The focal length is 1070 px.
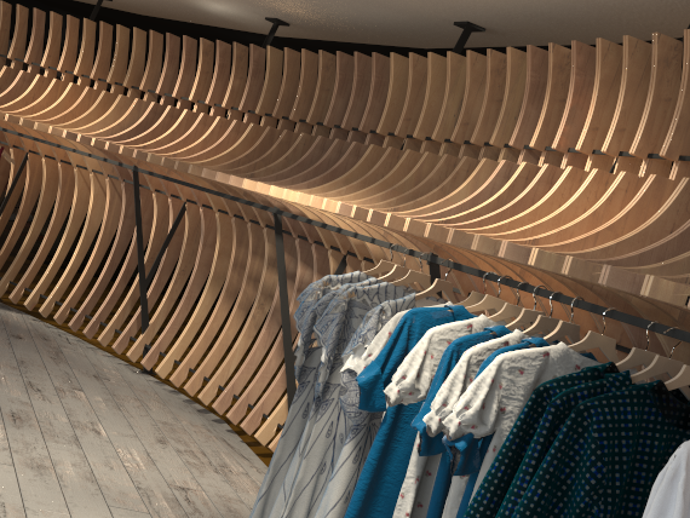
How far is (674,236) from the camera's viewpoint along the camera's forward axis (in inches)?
148

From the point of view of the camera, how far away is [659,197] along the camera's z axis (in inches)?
163

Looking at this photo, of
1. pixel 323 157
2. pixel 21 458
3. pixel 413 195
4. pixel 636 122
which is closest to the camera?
pixel 636 122

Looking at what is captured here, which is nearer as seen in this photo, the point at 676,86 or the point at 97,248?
the point at 676,86

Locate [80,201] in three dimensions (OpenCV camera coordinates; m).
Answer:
(-2.18, -0.48, 8.71)

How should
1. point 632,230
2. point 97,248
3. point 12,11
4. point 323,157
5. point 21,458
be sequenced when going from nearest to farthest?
1. point 632,230
2. point 21,458
3. point 323,157
4. point 97,248
5. point 12,11

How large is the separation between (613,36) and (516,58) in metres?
0.69

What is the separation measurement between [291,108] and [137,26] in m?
4.71

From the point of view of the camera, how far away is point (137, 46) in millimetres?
8516

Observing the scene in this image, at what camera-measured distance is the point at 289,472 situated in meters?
4.30

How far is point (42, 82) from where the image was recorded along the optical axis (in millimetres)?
9074

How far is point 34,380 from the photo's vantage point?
6.47m

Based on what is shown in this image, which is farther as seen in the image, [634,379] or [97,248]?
[97,248]

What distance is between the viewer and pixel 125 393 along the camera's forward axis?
22.7ft

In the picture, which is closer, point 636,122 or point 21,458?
point 636,122

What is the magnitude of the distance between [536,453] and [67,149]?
5859 millimetres

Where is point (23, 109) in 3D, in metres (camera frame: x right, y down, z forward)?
(-2.66, -1.24, 8.71)

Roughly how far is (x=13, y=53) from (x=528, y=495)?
25.3 ft

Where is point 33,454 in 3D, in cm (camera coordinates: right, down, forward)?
(-147, 93, 497)

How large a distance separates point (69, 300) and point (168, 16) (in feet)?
8.80

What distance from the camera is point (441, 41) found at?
23.1ft

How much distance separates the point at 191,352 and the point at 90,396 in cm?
97

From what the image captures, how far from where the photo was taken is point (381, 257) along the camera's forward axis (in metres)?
5.82
